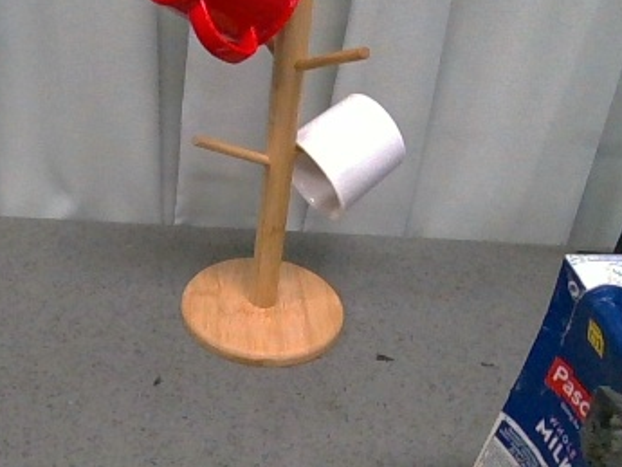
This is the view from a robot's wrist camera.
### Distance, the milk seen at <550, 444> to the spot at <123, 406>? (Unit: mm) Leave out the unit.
269

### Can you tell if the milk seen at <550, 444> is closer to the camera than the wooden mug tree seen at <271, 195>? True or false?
true

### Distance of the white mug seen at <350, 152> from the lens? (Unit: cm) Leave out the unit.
50.8

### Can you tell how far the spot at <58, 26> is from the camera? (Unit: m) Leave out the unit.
0.579

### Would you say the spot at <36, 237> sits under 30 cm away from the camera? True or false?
false

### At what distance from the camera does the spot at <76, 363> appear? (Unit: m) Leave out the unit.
0.495

